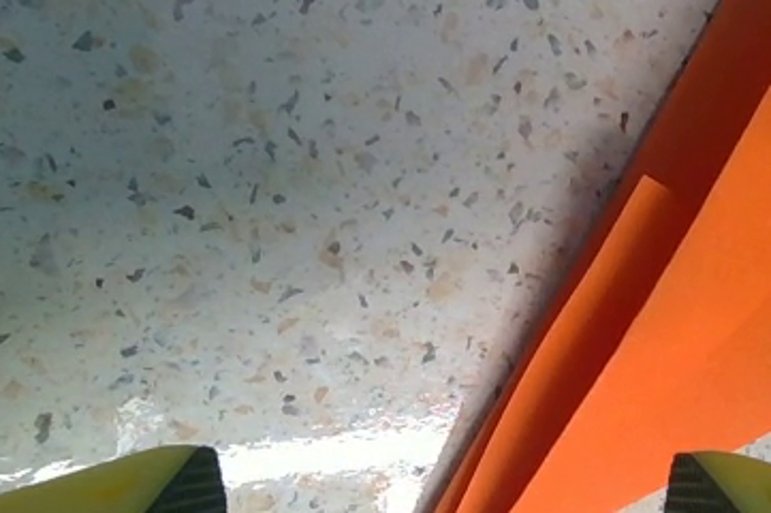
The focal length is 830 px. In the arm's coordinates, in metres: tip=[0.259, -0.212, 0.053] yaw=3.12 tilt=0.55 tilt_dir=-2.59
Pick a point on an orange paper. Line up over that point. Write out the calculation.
Orange paper: pixel (735, 296)
Going straight down, the gripper lands at: (322, 355)
Gap right in the picture ≈ 0.079 m
Gap up in the picture ≈ 0.000 m
Picture right, in the arm's axes = (cos(yaw), sin(yaw)) = (cos(3.12), sin(3.12)) = (-1.000, 0.022)
Picture up, in the arm's axes = (-sin(yaw), cos(yaw)) = (-0.022, -1.000)
Move = gap right × picture right + gap up × picture up = 0.079 × (-1.000, 0.022) + 0.000 × (-0.022, -1.000) = (-0.079, 0.002) m
New position = tip + move = (0.259, -0.212) + (-0.079, 0.002) = (0.180, -0.210) m
Length of the move = √((-0.079)² + 0.002²) = 0.079 m
Already lined up (within 0.02 m)? 0.079 ≥ 0.02, so no
